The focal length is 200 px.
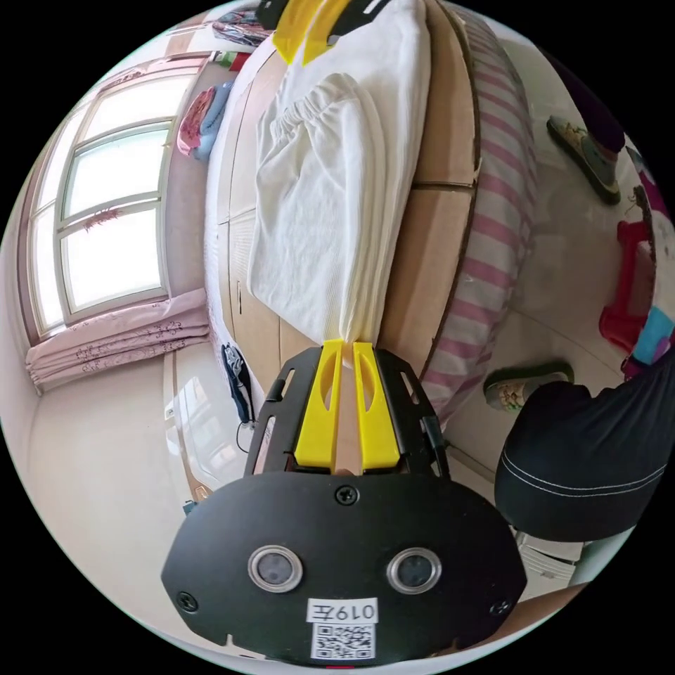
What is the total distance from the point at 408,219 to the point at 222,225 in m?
1.021

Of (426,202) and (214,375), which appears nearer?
(426,202)

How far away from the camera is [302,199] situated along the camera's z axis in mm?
233

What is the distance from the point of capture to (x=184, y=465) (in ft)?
3.185

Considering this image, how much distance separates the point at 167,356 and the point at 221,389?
42.60 inches

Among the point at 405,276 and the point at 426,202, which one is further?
the point at 405,276

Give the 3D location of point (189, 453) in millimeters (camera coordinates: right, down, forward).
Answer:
(-1113, 819, 1059)

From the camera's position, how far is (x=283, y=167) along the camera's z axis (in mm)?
227

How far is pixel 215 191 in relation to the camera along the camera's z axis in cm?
101.6

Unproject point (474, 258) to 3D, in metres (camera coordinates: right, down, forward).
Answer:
(0.121, -0.076, 0.145)

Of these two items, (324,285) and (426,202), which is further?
(324,285)

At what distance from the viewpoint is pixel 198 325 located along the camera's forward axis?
2102mm

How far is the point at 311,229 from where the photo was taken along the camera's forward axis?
237mm

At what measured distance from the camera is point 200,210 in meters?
1.612

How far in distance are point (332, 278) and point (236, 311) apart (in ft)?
2.349

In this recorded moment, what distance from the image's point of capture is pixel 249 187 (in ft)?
1.407

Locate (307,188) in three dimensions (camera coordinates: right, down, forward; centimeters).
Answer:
(-4.5, -21.0, 22.1)

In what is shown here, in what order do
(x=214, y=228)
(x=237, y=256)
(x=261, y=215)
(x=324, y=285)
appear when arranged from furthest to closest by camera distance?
(x=214, y=228) → (x=237, y=256) → (x=261, y=215) → (x=324, y=285)

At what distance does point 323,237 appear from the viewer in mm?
225

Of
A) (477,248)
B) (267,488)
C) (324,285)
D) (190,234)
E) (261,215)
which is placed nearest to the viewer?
(267,488)

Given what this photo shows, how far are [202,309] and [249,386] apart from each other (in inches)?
70.78

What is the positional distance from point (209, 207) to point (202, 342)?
1594 millimetres

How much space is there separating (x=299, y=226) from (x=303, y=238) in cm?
2.2
